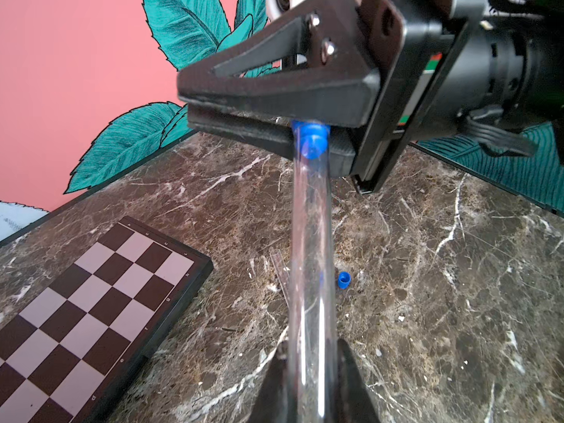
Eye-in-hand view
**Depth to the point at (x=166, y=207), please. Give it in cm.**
43.2 cm

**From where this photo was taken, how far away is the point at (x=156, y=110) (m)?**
0.512 m

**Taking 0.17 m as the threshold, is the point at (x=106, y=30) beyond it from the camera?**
yes

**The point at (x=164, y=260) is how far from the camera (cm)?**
34.4 cm

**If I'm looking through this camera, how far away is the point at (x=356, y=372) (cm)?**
6.7 cm

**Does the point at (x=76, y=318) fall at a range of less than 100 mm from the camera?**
no

